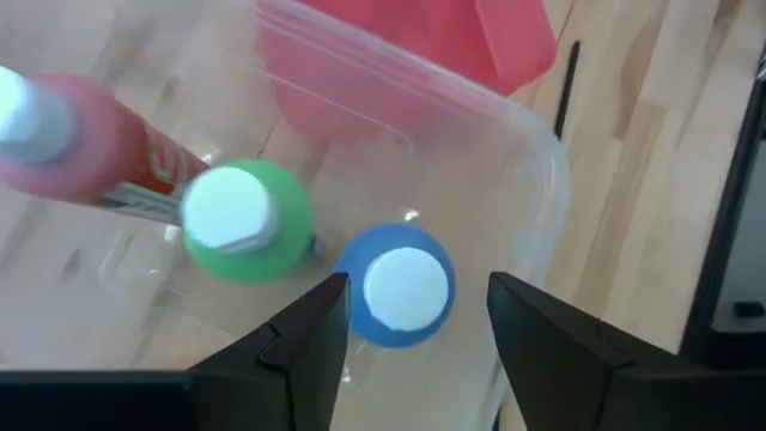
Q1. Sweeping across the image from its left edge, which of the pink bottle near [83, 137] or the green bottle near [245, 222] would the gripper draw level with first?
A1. the pink bottle

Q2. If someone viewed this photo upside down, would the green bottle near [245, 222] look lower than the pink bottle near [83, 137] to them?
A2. no

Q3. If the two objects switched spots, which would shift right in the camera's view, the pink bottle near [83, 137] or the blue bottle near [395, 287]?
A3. the pink bottle

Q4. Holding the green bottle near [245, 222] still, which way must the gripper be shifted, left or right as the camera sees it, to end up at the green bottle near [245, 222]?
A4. left

